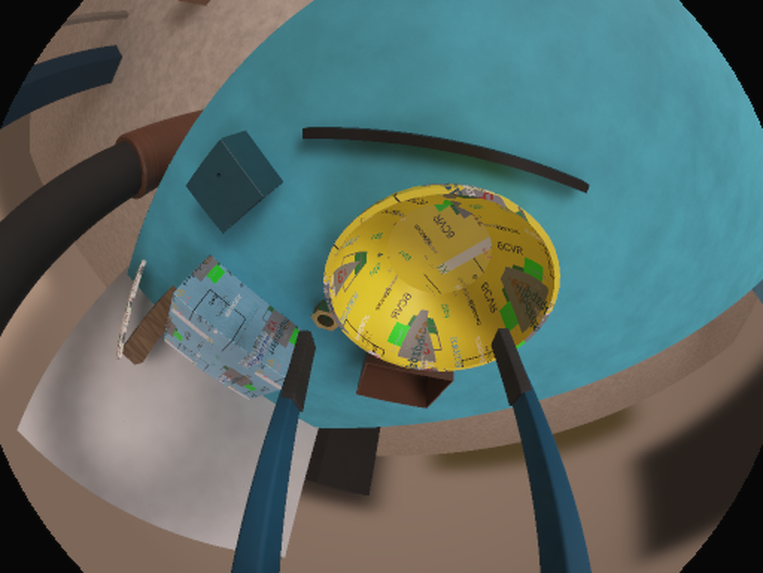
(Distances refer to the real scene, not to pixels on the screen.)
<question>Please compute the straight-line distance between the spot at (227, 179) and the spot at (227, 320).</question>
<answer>16 centimetres</answer>
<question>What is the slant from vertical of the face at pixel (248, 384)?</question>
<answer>90°</answer>
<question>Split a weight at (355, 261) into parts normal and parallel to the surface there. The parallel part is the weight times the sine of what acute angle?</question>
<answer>63°</answer>
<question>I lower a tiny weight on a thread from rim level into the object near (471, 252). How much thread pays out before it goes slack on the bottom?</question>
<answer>7 centimetres</answer>
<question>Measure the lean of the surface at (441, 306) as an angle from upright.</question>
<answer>36°</answer>
